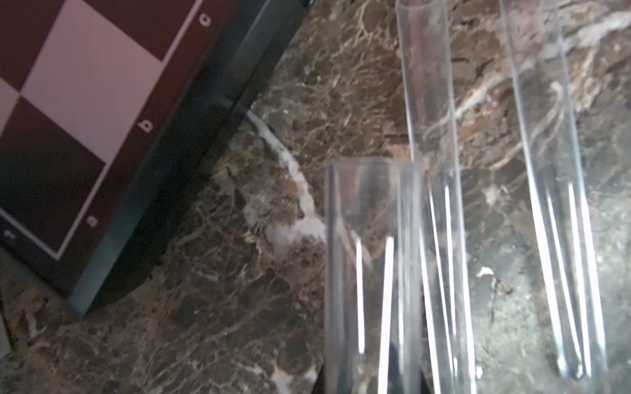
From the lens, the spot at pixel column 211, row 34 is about 89 mm away.
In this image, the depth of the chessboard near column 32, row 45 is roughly 102 mm.
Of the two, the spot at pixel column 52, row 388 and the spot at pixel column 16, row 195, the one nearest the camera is the spot at pixel column 16, row 195.
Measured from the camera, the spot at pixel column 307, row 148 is 117 mm away.
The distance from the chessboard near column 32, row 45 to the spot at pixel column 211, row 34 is 53 mm.
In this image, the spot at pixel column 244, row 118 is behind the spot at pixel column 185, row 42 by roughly 30 mm.
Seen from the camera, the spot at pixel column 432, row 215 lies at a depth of 109 mm.
